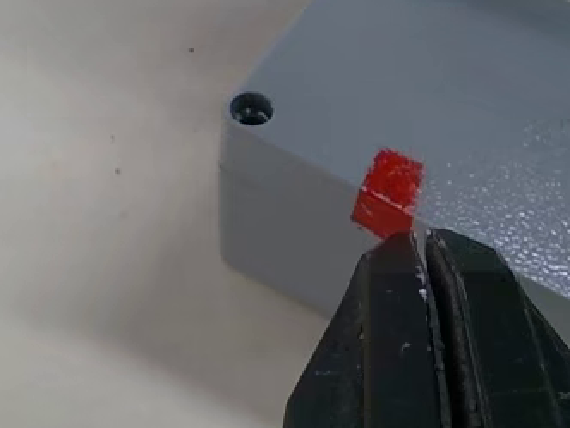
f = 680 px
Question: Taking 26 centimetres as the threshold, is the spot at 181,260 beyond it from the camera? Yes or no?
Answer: no

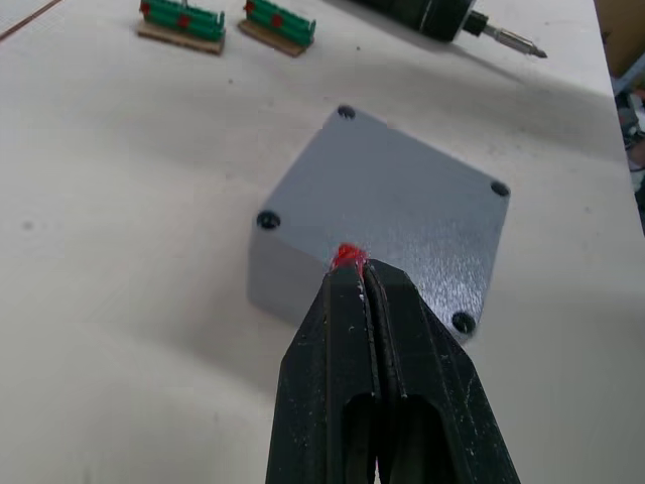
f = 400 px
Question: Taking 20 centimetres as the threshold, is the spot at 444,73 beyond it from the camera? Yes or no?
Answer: yes

